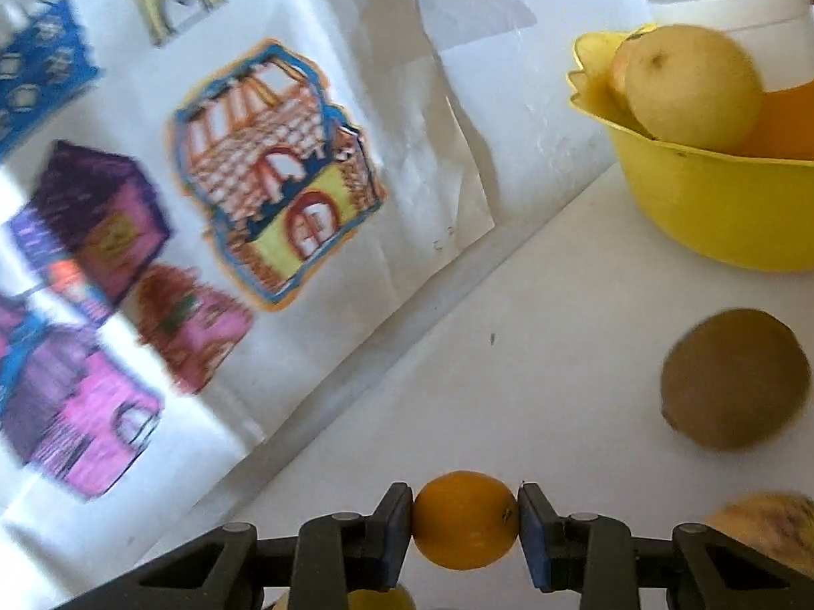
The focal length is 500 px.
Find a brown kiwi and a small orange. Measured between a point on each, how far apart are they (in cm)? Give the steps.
Brown kiwi: pixel (735, 379), depth ≈ 16.3 cm
Small orange: pixel (464, 518), depth ≈ 12.5 cm
Gap across the image ≈ 10.3 cm
Depth gap = 16.3 - 12.5 = 3.8 cm
Total distance = √(gap across the image² + depth gap²) = √(10.3² + 3.8²) = 11.0 cm
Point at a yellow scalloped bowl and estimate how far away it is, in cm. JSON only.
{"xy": [754, 213], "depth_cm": 18.2}
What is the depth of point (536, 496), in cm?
12.0
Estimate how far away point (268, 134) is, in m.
0.174
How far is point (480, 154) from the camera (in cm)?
25.2
